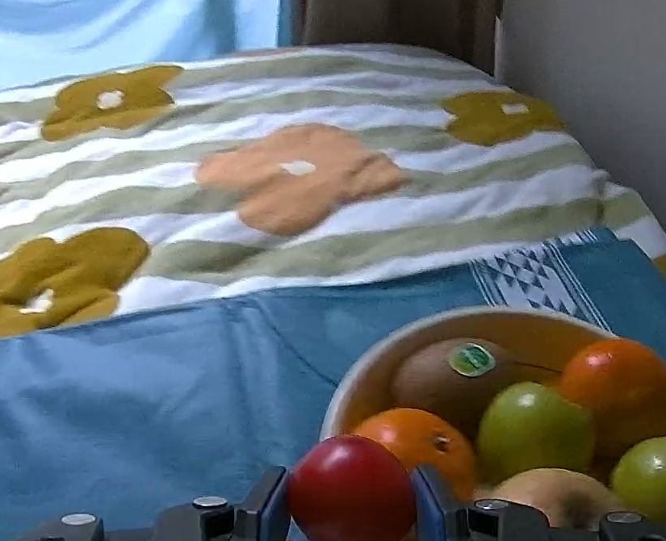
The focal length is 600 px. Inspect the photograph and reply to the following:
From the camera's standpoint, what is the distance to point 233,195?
81.3cm

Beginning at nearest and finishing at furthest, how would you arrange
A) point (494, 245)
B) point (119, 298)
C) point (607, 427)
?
point (607, 427) → point (119, 298) → point (494, 245)

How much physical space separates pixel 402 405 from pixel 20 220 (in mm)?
719

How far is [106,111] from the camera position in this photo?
41.05 inches

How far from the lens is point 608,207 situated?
0.771 m

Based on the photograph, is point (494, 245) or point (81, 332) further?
point (494, 245)

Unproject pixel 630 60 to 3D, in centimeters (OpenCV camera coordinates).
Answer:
(53.7, -40.2, 96.6)

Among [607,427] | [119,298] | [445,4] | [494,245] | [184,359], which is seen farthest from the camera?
[445,4]

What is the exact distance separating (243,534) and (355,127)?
0.916m

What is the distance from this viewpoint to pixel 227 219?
2.541ft

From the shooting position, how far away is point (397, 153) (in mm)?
916

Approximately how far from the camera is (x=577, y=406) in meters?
0.244

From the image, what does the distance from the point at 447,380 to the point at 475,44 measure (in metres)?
1.328

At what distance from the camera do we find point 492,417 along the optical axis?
10.00 inches

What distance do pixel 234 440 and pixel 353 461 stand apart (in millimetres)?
178

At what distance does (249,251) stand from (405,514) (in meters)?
0.627

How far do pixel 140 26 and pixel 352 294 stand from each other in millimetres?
1300

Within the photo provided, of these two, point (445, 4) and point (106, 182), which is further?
point (445, 4)

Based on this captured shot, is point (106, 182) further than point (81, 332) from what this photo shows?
Yes

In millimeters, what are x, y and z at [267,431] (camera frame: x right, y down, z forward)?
(-34, 82, 300)

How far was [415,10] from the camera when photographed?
54.72 inches

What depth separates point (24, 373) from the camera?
329 millimetres

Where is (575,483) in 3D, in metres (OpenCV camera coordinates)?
(0.092, 0.079, 0.204)
